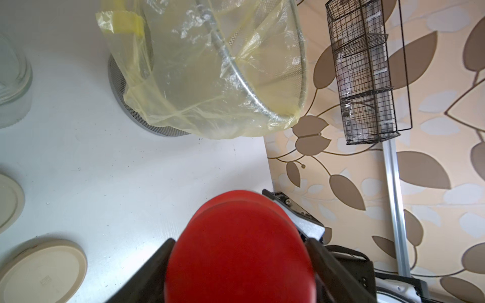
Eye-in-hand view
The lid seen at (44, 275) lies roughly 31.4 cm from the fingertips.
